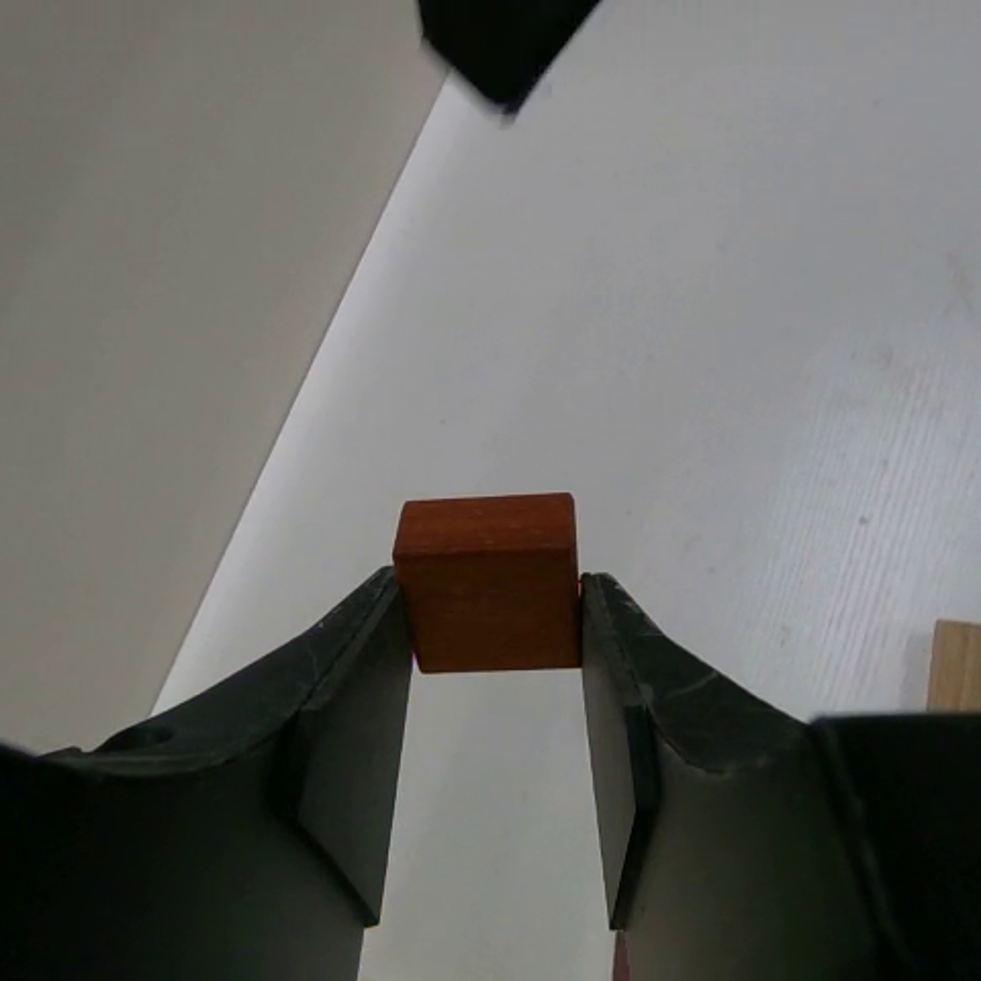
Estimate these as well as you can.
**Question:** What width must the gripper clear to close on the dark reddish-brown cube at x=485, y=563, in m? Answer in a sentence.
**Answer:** Measured across, the dark reddish-brown cube at x=485, y=563 comes to 0.029 m.

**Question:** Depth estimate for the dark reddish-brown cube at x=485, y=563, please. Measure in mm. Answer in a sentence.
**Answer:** From where the picture was taken, the dark reddish-brown cube at x=485, y=563 is about 130 mm away.

